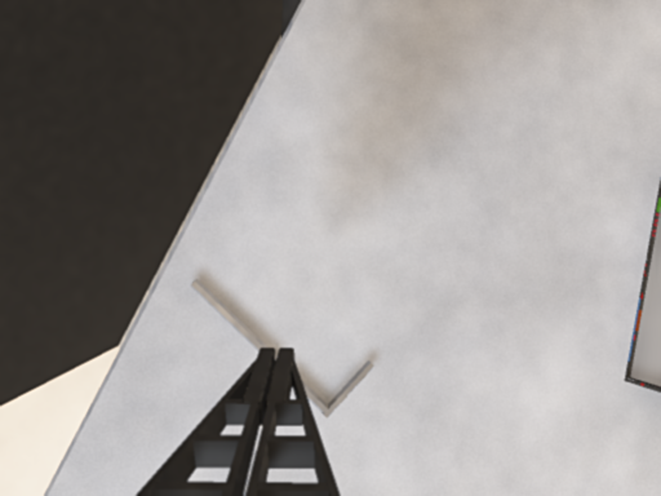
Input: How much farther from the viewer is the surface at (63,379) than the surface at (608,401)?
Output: approx. 815 millimetres
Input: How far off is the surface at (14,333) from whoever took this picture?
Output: approx. 526 millimetres
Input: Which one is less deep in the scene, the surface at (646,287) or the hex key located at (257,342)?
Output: the hex key located at (257,342)
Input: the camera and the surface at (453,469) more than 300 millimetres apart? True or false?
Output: false
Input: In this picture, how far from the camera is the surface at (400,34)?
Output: approx. 185 millimetres
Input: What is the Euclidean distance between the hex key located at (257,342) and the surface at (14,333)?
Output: approx. 532 millimetres
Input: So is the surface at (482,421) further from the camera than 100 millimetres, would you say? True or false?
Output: true
